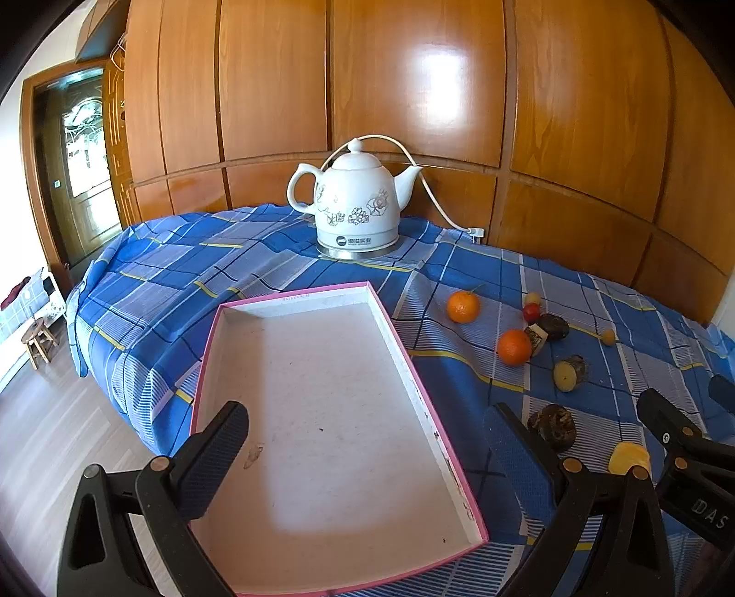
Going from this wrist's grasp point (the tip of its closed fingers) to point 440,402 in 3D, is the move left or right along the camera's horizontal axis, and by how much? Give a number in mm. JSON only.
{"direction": "right", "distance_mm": 64}

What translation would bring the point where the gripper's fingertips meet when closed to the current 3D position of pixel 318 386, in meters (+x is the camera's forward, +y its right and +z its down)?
(0.117, -0.042, 0.025)

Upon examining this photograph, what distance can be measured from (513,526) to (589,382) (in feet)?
0.675

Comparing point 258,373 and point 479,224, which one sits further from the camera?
point 479,224

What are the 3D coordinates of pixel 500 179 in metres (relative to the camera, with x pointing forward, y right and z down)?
(0.462, 0.266, -0.278)

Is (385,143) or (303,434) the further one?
(385,143)

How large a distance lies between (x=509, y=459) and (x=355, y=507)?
0.128 meters

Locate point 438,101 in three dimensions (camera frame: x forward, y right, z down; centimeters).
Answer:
(40.7, 14.1, -42.0)

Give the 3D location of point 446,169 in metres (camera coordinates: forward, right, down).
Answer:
(0.491, 0.163, -0.302)

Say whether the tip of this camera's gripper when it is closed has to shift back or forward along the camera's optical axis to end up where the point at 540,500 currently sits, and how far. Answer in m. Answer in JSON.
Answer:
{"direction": "back", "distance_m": 0.074}

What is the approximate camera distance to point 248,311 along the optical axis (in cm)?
31.5

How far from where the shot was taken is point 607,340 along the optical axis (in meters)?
0.289

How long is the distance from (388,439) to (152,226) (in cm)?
86.6

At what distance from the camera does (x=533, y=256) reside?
1.688 feet

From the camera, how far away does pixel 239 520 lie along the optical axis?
14.7 cm

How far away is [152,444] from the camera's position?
20.8 cm

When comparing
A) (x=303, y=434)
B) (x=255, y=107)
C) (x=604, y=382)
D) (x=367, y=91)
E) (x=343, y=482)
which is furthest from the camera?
(x=255, y=107)

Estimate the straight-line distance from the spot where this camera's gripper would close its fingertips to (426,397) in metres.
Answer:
0.094

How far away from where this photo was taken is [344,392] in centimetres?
24.2

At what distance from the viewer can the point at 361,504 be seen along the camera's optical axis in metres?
0.164

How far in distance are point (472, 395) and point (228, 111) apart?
868 millimetres

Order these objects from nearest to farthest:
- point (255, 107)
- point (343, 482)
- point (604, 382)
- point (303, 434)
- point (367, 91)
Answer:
point (343, 482), point (303, 434), point (604, 382), point (367, 91), point (255, 107)

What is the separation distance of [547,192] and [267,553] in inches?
25.79

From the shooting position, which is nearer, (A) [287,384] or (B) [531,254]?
(A) [287,384]

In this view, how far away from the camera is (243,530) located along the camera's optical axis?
141mm

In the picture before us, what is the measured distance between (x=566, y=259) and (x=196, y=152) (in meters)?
1.076

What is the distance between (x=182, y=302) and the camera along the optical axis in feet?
1.123
